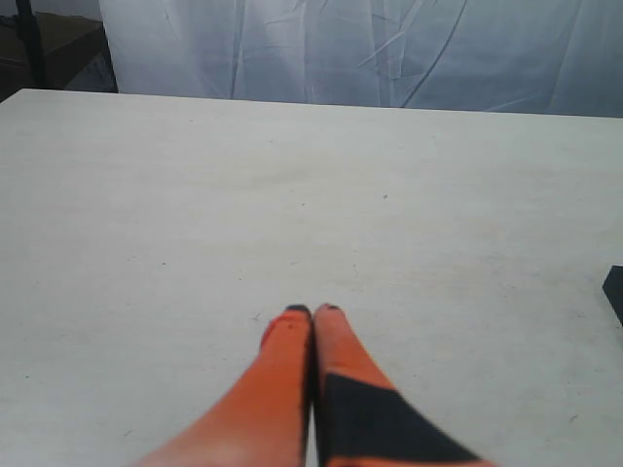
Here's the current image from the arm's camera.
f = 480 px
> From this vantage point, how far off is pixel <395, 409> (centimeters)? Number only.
7.5
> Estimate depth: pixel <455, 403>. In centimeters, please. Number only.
29.4
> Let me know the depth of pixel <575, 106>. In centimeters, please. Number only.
79.9
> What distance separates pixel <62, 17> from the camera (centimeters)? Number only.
93.0
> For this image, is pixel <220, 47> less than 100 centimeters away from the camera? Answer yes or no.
yes
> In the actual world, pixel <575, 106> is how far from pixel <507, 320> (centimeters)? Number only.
59.3
